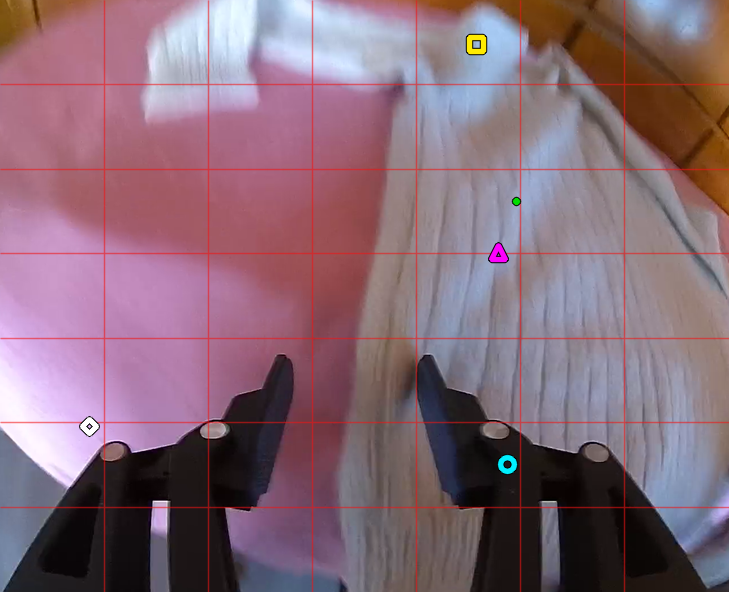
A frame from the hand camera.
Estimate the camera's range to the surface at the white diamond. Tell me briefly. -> 9.9 cm.
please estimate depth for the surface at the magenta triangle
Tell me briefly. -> 15.8 cm or so.
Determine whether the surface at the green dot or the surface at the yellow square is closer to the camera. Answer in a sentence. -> The surface at the green dot is nearer the lens.
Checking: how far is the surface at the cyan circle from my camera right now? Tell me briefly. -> Maybe 6.4 cm.
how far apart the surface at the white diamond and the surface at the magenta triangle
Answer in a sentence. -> My estimate is 19.7 cm.
